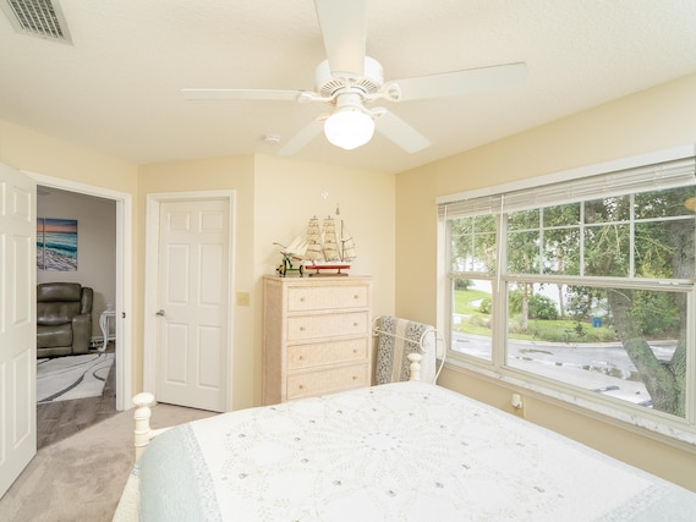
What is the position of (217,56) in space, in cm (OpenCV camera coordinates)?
(-58, -91, 150)

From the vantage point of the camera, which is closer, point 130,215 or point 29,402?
point 29,402

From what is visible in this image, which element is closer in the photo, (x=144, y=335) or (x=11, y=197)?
(x=11, y=197)

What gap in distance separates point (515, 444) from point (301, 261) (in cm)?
198

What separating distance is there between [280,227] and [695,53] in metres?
2.61

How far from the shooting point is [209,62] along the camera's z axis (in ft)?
5.08

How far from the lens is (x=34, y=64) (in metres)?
1.54

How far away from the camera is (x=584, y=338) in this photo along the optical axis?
2.25m

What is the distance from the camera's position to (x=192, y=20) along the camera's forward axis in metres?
1.27

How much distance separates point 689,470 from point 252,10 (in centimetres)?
278

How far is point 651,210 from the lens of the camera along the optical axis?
197 centimetres

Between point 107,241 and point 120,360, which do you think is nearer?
point 120,360

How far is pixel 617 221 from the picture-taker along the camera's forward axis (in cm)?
209

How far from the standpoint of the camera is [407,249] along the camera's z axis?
3407 millimetres

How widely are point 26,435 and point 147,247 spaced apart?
1610mm

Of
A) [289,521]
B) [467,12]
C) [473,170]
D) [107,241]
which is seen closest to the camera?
[289,521]

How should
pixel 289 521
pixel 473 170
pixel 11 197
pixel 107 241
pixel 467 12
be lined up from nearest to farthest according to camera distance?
pixel 289 521
pixel 467 12
pixel 11 197
pixel 473 170
pixel 107 241

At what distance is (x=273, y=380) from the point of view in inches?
104

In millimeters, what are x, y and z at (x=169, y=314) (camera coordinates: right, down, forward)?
(-1720, 516, 3223)

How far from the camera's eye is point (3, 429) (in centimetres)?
190

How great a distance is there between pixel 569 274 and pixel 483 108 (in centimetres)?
119

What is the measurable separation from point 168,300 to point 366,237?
201cm

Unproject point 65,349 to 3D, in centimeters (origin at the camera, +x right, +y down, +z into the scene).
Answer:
(-391, 122, 457)
